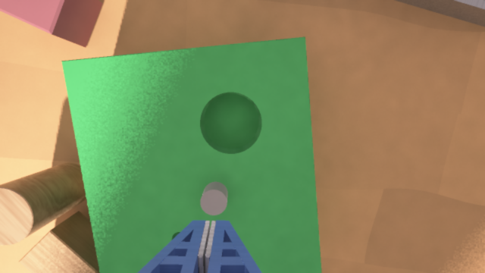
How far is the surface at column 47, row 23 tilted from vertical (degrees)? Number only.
88
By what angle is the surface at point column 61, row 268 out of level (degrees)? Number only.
0
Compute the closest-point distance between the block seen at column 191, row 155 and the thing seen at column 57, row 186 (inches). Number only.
1
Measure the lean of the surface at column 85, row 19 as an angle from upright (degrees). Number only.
0
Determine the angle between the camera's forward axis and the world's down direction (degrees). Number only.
7
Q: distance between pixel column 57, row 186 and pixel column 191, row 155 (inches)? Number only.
3
